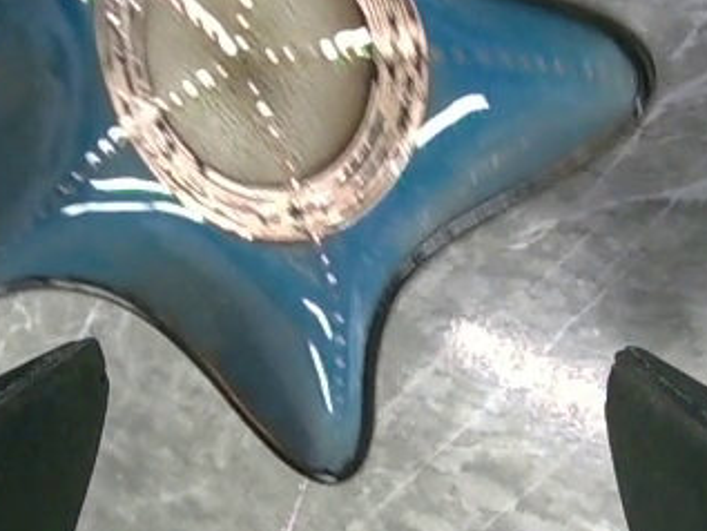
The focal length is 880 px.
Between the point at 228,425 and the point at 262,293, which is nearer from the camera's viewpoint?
the point at 262,293

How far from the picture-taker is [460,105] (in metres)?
0.219

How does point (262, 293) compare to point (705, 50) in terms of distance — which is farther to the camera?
point (705, 50)

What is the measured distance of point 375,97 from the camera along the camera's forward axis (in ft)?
0.734

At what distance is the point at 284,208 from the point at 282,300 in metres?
0.026

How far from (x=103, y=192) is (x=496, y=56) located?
4.86 inches

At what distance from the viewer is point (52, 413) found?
12.8 centimetres

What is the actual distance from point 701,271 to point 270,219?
0.489 feet

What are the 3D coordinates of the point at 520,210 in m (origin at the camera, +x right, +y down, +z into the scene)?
(0.065, -0.021, 0.338)

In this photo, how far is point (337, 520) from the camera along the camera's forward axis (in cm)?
39.9

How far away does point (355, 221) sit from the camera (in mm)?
235

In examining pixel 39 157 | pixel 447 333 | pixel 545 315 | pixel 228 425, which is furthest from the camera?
pixel 228 425

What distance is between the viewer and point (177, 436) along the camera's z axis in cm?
47.1

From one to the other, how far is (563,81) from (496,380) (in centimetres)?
15.6

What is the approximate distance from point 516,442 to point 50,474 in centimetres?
24.2

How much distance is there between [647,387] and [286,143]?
5.50 inches

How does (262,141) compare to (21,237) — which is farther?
(21,237)

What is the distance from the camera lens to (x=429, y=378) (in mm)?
366

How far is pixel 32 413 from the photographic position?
0.122 metres

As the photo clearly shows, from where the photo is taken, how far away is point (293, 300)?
24.6 cm

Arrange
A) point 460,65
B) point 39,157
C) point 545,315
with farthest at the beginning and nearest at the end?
point 545,315 → point 39,157 → point 460,65

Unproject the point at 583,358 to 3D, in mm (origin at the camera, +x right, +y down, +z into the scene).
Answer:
(85, 34, 321)

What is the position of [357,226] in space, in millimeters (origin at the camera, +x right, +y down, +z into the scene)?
(1, -10, 234)
